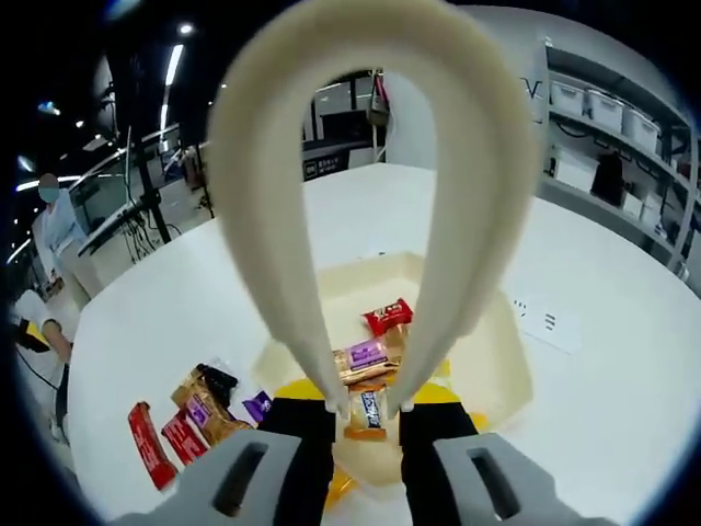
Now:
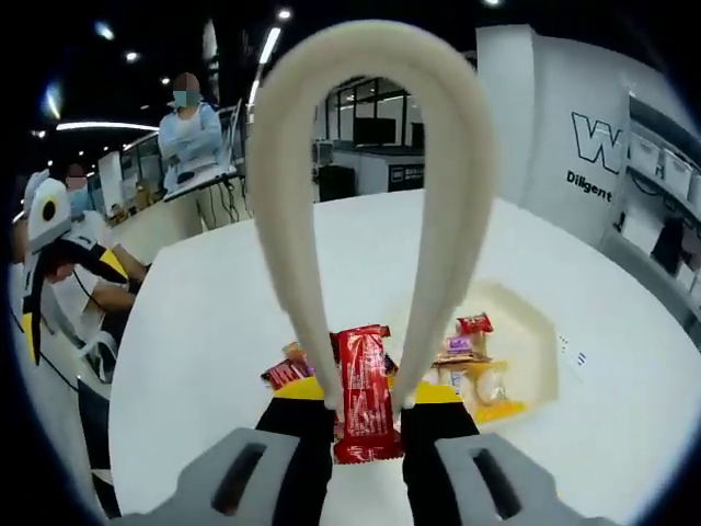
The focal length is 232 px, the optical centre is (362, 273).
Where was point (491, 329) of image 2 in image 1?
[413, 318]
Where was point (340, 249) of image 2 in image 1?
[232, 261]
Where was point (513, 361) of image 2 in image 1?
[456, 352]
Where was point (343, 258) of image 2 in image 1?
[234, 271]
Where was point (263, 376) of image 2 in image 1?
[164, 432]
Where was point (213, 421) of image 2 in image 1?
out of view
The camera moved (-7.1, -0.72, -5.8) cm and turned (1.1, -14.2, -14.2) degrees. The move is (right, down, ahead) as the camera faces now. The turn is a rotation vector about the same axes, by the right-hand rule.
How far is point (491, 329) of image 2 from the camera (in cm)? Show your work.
Match in image 1: (413, 318)
Lens distortion: too large to triangulate
Estimated depth ≈ 23.6 cm
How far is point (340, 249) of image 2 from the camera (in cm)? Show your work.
Match in image 1: (232, 261)
Lens distortion: too large to triangulate
Estimated depth ≈ 42.9 cm
